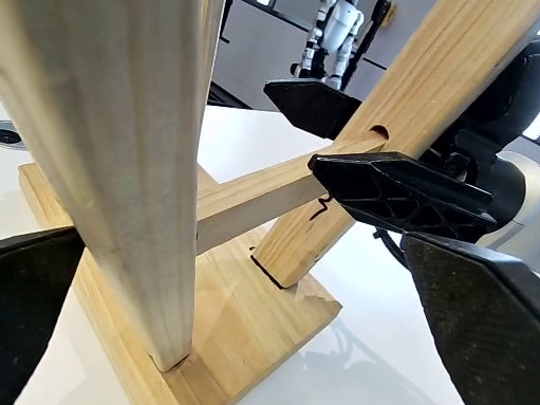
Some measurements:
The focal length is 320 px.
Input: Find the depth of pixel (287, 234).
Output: 9.2 in
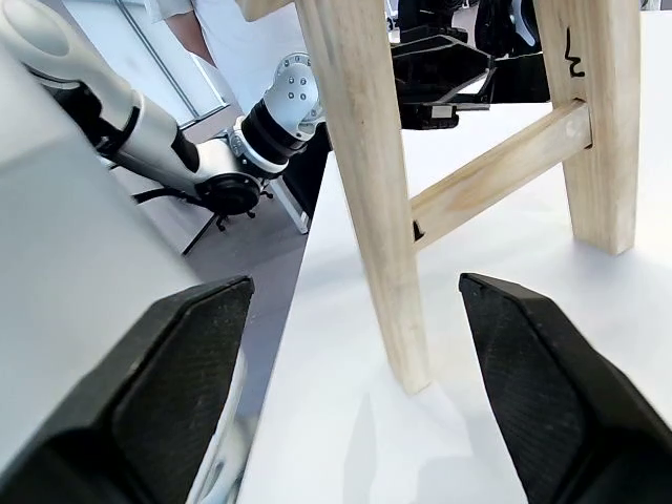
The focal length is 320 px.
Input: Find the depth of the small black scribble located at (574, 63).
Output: 7.4 in
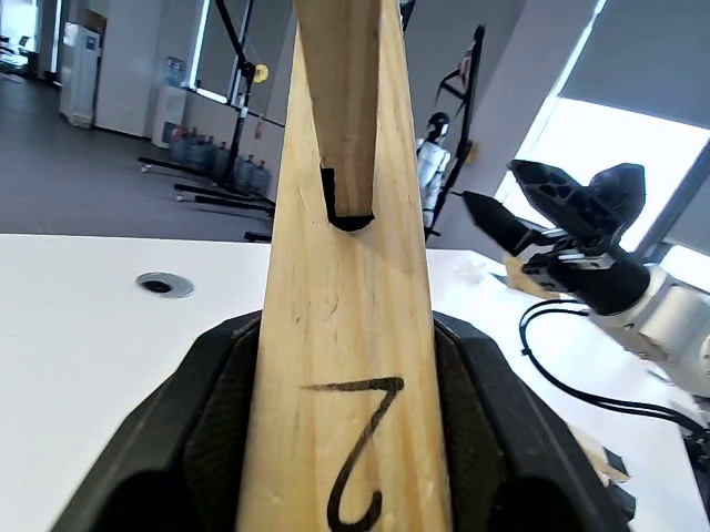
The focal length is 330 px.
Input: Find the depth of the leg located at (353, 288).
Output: 3.1 in
